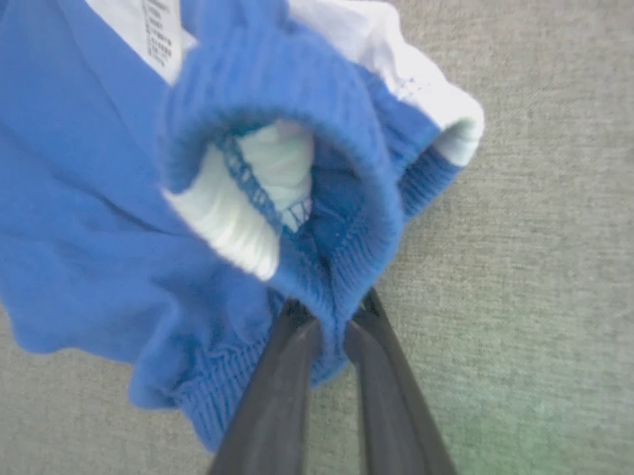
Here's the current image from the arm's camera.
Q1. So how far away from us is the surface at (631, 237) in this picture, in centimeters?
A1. 8.0 centimeters

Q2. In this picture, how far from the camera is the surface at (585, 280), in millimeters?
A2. 82 millimeters

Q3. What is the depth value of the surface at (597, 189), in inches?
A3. 3.3 inches

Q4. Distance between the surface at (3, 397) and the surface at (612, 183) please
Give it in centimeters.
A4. 24.3 centimeters

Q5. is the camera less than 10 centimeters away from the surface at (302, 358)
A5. yep

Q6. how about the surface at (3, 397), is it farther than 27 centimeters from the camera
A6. nope

